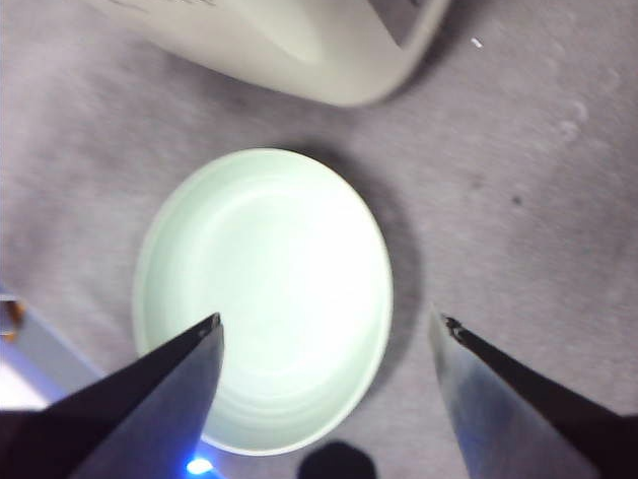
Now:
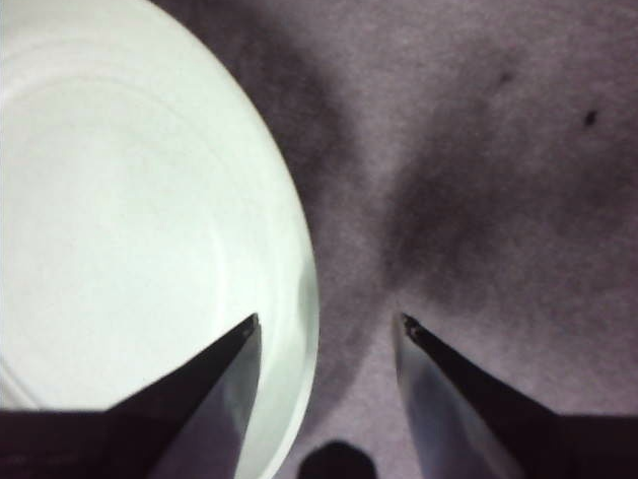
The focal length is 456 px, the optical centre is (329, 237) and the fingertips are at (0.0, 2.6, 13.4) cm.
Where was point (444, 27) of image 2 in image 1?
[446, 165]
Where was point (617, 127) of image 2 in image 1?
[530, 203]
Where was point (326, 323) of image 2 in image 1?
[394, 313]
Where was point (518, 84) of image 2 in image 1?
[482, 187]
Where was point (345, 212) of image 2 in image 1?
[402, 253]
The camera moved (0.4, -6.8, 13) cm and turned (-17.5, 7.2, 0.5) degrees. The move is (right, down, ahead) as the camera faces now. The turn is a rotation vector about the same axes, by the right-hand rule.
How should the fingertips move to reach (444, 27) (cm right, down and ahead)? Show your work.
Same point in image 1: (446, 165)
Lens distortion: small
Without the rotation = (446, 165) rotated by (17.5, -7.2, -0.5) degrees = (393, 13)
Shift in x = 393 − 444 = -51 px
Pixels from centre = 393 − 329 = 64 px
Depth = (focal length × move right − pixels from centre × move ahead) ÷ shift = (456 × 0.4 − 64 × 13) ÷ (-51) = (182.4 − 832) ÷ (-51) = -649.6 ÷ (-51) = 12.7 cm
Right of the camera = (x − centre x) × depth ÷ focal length = (444 − 329) × 12.7 ÷ 456 = 3.2 cm
Down from the camera = (y − centre y) × depth ÷ focal length = (27 − 237) × 12.7 ÷ 456 = -5.8 cm
From the fingertips = (right, down, depth) − fingertips = (3.2, -5.8, 12.7) − (0.0, 2.6, 13.4) = (3.2, -8.4, -0.7) cm
If I closed now, would that point be between the fingertips? no
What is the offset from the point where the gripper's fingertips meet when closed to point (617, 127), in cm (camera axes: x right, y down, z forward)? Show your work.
Same point in image 1: (530, 203)
Lens distortion: small
Without the rotation = (530, 203) rotated by (17.5, -7.2, -0.5) degrees = (475, 58)
Shift in x = 475 − 617 = -142 px
Pixels from centre = 475 − 329 = 146 px
Depth = (focal length × move right − pixels from centre × move ahead) ÷ shift = (456 × 0.4 − 146 × 13) ÷ (-142) = (182.4 − 1898) ÷ (-142) = -1715.6 ÷ (-142) = 12.1 cm
Right of the camera = (x − centre x) × depth ÷ focal length = (617 − 329) × 12.1 ÷ 456 = 7.6 cm
Down from the camera = (y − centre y) × depth ÷ focal length = (127 − 237) × 12.1 ÷ 456 = -2.9 cm
From the fingertips = (right, down, depth) − fingertips = (7.6, -2.9, 12.1) − (0.0, 2.6, 13.4) = (7.6, -5.5, -1.3) cm
If I closed now, would that point be between the fingertips? no
